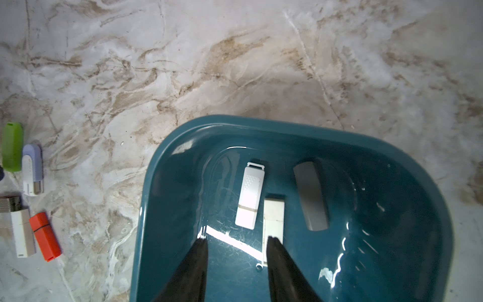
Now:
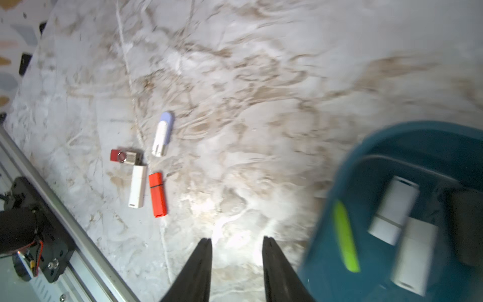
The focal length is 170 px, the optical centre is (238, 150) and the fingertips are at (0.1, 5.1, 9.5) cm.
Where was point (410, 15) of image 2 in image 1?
out of view
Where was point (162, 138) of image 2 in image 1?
[31, 175]
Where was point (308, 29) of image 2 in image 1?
[149, 19]
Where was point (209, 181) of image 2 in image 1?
[93, 208]
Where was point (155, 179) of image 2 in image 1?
[37, 221]
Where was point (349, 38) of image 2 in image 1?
[188, 22]
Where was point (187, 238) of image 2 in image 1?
[87, 272]
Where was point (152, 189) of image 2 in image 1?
[36, 233]
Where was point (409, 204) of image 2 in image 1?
[260, 188]
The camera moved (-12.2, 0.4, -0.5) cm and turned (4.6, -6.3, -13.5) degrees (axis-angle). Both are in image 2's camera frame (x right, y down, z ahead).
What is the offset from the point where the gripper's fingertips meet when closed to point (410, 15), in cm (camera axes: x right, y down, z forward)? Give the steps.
In image 1: out of view, so can't triangulate
Depth ~ 16.8 cm
Right of the camera ~ 17.2 cm
Down from the camera ~ -12.5 cm
From the fingertips = (right, down, depth) - fingertips = (17.2, -12.5, 16.8) - (0.1, 5.1, 9.5) = (17.1, -17.6, 7.3) cm
Between the fingers? no
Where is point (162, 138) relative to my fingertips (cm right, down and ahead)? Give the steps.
In image 1: (31, 175)
Lens distortion: small
Corrected for the turn = (31, 175) rotated by (-4.6, 6.3, 13.5) degrees = (70, 143)
Parallax in x = 70 - 162 = -92 px
Pixels from centre = 70 - 238 = -168 px
Depth = (focal length * move right - pixels from centre * move ahead) / parallax = (170 * (-12.2) - (-168) * (-0.5)) / (-92) = (-2074 - 84) / (-92) = -2158 / (-92) = 23.5 cm
Right of the camera ~ -10.4 cm
Down from the camera ~ -1.5 cm
From the fingertips = (right, down, depth) - fingertips = (-10.4, -1.5, 23.5) - (0.1, 5.1, 9.5) = (-10.5, -6.6, 14.0) cm
Between the fingers? no
